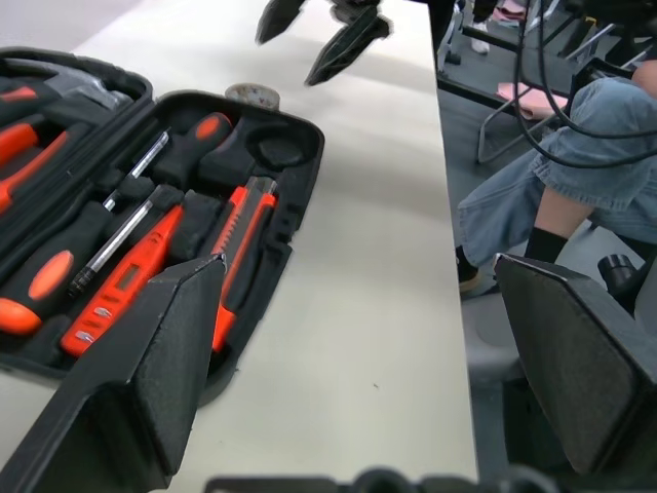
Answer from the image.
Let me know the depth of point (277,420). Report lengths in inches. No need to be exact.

8

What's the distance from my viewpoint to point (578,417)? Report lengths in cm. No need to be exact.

7

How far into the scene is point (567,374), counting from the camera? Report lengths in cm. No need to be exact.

7

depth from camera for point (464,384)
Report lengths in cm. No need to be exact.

23

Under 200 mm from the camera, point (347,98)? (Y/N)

N

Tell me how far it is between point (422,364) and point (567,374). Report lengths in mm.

167

